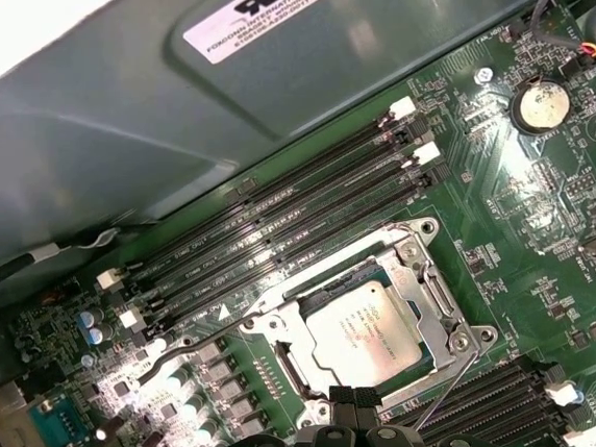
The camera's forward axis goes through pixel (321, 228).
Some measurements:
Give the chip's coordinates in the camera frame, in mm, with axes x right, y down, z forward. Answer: [19, 46, 183]
